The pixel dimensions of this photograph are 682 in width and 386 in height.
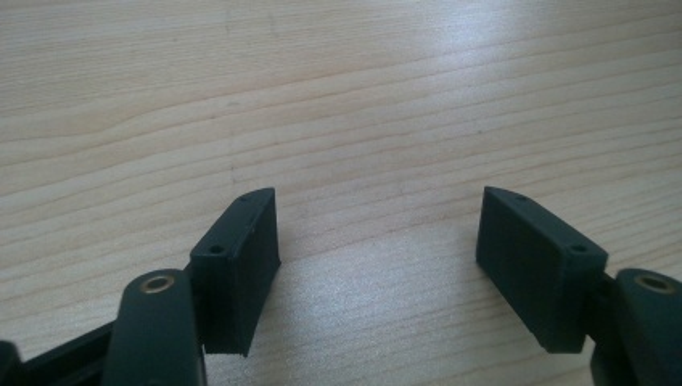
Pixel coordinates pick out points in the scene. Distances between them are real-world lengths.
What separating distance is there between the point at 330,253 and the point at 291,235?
0.014 metres

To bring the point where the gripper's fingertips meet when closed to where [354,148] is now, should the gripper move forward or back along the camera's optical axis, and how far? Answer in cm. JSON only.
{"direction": "forward", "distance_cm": 2.0}

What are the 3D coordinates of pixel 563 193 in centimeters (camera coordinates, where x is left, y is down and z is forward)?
(-7.9, 0.0, 12.4)

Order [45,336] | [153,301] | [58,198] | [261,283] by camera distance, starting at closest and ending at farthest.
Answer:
[153,301], [261,283], [45,336], [58,198]

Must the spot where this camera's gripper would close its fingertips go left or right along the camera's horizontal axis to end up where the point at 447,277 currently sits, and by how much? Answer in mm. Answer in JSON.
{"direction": "right", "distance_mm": 24}

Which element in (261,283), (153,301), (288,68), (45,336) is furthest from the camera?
(288,68)

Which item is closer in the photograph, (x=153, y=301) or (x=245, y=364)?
(x=153, y=301)

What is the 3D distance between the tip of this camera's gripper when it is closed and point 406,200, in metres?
0.017

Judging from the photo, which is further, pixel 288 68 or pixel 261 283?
pixel 288 68

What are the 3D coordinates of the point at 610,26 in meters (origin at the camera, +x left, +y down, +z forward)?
(-0.129, -0.080, 0.166)

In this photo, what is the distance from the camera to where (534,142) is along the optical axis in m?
0.134

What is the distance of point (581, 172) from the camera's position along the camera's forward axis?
0.128 metres

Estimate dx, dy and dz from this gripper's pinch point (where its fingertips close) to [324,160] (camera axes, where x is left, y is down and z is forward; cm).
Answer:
(1.6, -2.0, 1.7)

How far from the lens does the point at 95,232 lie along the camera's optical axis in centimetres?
11.7

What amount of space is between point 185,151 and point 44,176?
0.169ft

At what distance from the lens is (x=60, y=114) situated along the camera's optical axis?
0.141 meters

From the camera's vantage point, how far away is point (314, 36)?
0.163 meters

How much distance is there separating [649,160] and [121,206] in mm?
194

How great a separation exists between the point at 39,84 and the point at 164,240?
0.328 ft

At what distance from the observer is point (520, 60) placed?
155 mm

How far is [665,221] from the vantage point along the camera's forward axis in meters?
0.119

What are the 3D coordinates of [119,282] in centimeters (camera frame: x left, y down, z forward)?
(7.0, 2.8, 10.9)

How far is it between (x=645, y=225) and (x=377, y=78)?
11.2cm

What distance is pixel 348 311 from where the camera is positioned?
0.345ft

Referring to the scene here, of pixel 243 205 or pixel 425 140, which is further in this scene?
pixel 425 140

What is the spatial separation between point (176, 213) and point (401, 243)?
0.078 m

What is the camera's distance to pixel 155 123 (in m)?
0.139
